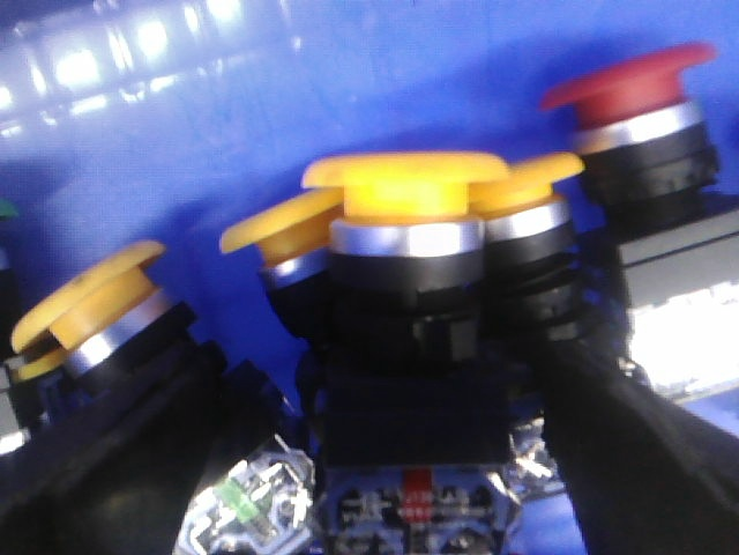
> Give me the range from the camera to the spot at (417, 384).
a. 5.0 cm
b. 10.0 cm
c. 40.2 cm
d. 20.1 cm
b. 10.0 cm
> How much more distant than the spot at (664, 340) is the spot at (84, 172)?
2.3 cm
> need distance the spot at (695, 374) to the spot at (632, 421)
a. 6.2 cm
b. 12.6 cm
a. 6.2 cm
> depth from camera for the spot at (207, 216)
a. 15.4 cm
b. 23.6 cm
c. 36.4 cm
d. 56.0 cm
a. 15.4 cm
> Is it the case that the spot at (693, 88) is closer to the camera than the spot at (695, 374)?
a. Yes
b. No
b. No
